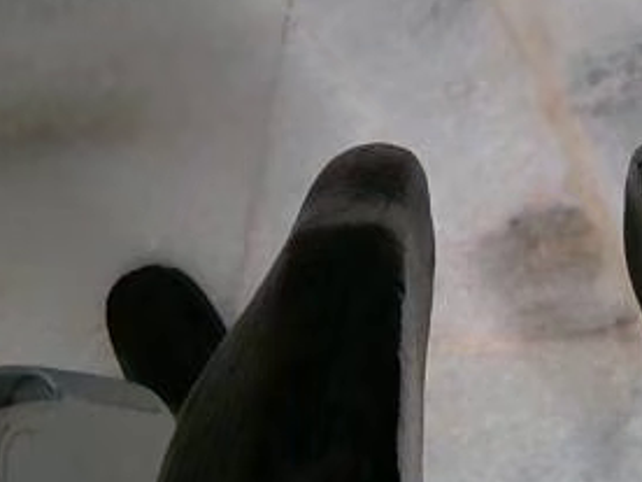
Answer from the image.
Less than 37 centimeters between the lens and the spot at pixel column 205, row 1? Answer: no
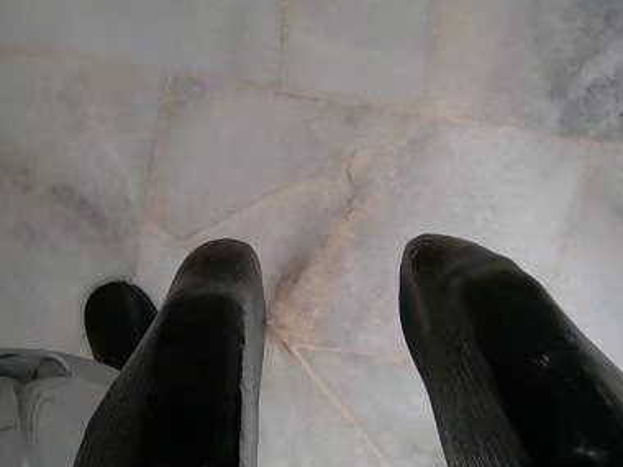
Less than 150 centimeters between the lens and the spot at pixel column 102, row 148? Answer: yes
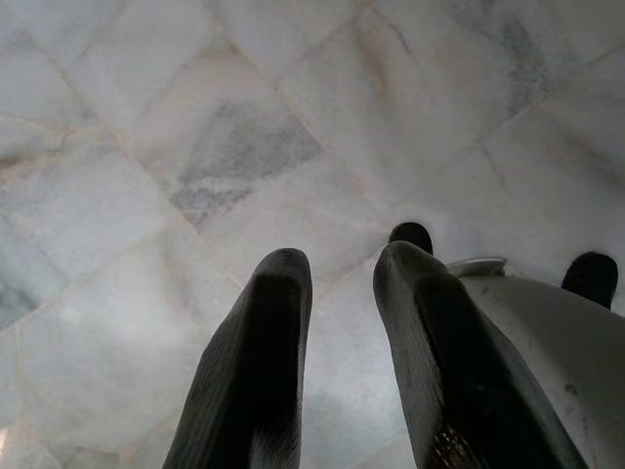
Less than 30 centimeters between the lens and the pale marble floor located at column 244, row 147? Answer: no
